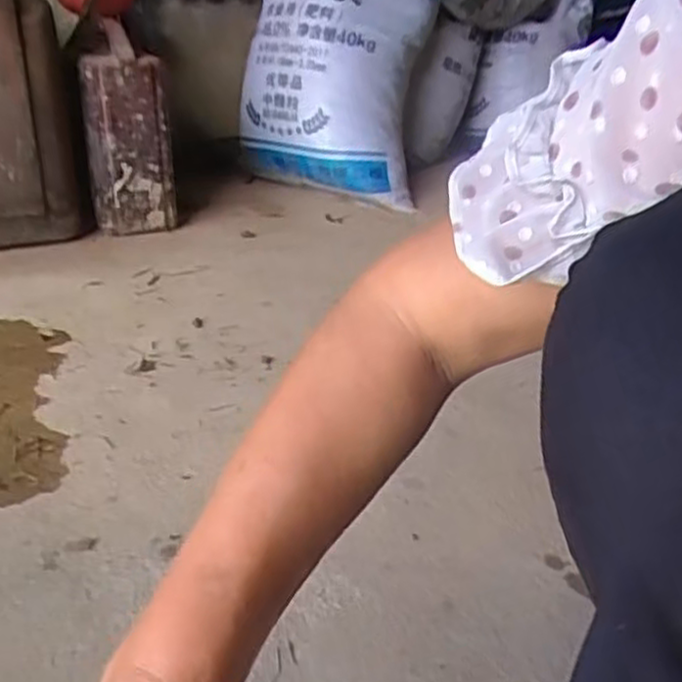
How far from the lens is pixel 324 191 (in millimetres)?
1673

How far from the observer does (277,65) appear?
1.65 metres

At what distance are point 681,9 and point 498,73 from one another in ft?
6.50

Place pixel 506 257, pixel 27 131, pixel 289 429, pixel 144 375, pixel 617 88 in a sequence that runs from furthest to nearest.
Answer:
pixel 27 131 → pixel 144 375 → pixel 289 429 → pixel 506 257 → pixel 617 88

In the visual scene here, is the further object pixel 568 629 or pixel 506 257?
pixel 568 629

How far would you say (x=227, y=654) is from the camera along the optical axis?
0.859ft

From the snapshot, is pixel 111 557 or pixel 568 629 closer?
pixel 568 629

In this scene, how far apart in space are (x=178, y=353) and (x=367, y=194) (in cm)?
77.5

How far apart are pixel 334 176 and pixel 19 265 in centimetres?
68.1

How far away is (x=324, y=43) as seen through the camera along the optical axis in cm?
164.7

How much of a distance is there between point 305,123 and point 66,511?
43.46 inches

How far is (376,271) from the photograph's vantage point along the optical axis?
1.172 feet

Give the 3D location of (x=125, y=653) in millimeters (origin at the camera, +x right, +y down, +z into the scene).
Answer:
(-76, 110, 266)

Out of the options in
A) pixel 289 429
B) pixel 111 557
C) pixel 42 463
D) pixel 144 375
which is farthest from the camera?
pixel 144 375

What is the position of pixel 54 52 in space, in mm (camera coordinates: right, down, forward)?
(-455, -458, 1211)

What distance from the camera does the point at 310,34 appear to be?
1.66 meters

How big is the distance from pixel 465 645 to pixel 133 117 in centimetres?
104.3

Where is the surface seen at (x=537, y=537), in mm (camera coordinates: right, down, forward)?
(184, 184, 702)

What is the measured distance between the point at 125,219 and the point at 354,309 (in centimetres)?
112.0

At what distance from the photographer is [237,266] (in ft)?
4.25

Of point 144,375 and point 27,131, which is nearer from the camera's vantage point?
point 144,375

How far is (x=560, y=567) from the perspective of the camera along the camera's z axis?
67.0cm

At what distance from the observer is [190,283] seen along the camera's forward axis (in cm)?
122.9
